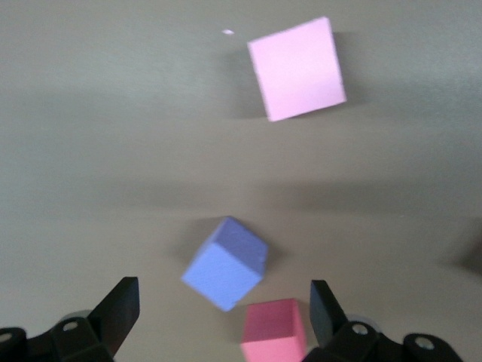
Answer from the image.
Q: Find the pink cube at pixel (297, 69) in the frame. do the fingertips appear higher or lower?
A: Lower.
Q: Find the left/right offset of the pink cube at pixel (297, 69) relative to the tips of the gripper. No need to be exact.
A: 5 cm to the right.
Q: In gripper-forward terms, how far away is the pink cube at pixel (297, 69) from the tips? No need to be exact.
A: About 7 cm.
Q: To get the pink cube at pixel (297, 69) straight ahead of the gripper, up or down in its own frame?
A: Up.
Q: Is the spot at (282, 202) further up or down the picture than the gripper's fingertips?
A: Up.
